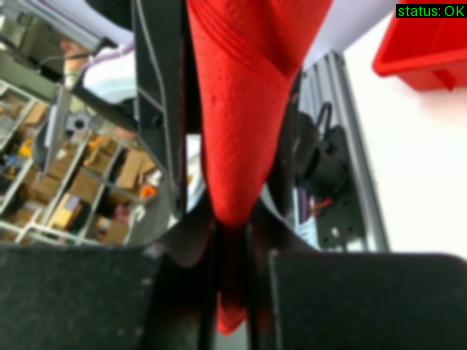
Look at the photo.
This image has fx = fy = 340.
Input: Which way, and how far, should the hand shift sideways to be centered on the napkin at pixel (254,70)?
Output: Right 6 millimetres.
